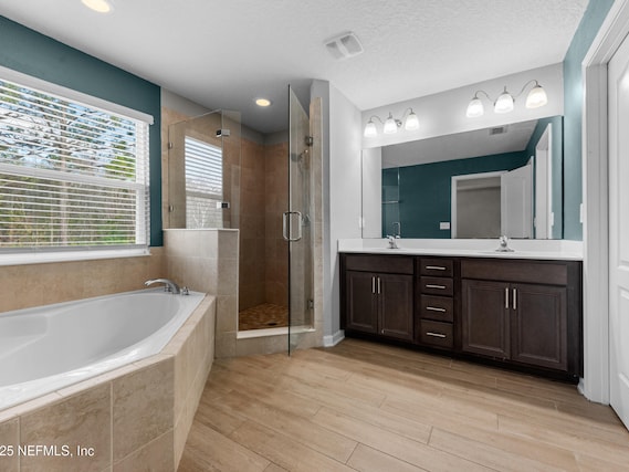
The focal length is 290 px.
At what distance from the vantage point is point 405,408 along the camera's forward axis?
160 cm

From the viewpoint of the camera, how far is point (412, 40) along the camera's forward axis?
6.54 feet

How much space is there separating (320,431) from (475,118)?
274 centimetres

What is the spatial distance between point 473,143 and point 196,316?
2693 millimetres

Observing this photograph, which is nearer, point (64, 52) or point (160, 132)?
point (64, 52)

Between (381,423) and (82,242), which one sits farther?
(82,242)

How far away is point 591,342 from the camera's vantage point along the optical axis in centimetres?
161

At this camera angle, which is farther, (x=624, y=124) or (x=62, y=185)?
(x=62, y=185)

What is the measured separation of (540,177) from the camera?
7.32 feet

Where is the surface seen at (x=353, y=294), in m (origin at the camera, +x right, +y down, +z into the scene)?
(0.37, 0.55, 2.65)

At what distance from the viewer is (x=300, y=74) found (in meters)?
2.52

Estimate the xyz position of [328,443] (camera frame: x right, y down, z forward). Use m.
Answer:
(0.07, 0.98, 1.34)

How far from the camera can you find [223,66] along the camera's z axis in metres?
2.44

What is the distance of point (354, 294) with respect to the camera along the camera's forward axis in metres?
2.65

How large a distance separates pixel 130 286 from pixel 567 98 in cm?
377

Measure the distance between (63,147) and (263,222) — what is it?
2.13m

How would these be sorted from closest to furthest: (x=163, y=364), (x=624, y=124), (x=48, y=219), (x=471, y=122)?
1. (x=163, y=364)
2. (x=624, y=124)
3. (x=48, y=219)
4. (x=471, y=122)

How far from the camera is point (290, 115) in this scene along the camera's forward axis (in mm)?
2202

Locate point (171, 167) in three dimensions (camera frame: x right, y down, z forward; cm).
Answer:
(-135, -66, 279)

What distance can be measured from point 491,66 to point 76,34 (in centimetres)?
311

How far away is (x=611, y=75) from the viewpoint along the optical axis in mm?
1526

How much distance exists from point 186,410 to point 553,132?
3.12 meters

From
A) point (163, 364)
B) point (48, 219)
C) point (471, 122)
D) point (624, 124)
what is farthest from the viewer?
point (471, 122)
